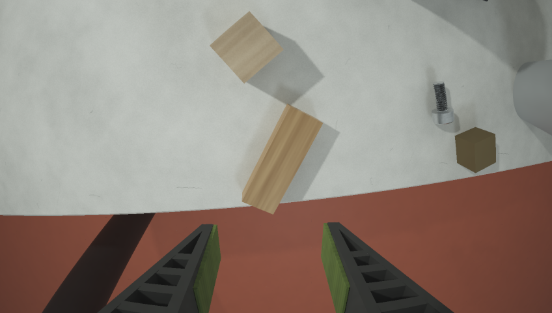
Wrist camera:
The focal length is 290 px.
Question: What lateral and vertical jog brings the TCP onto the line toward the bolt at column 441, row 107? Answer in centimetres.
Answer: 13.5 right, 4.3 up

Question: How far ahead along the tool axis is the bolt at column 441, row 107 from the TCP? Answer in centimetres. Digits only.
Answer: 10.3

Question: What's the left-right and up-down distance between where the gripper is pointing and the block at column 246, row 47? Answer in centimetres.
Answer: 1.3 left, 7.8 up

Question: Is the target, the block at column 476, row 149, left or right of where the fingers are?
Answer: right

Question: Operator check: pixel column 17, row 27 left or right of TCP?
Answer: left

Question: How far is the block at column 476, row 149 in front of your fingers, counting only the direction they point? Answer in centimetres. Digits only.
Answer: 9.1

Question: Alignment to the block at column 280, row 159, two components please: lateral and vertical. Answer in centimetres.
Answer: 0.8 right, 0.5 up

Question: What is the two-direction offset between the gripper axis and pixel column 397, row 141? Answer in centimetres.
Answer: 10.2 right, 1.3 up

